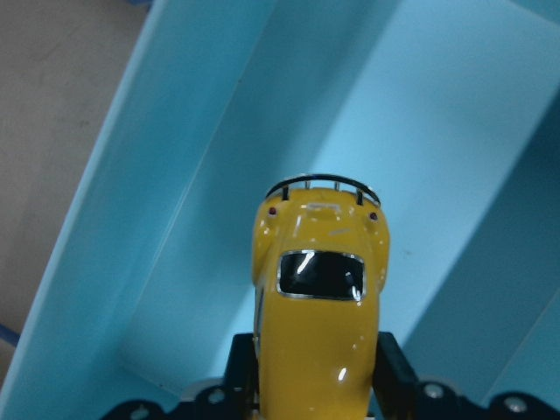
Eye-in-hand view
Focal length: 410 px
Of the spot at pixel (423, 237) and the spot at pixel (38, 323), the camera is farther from the spot at pixel (423, 237).
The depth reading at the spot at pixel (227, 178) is 233 mm.
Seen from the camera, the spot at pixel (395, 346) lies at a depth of 142 mm.
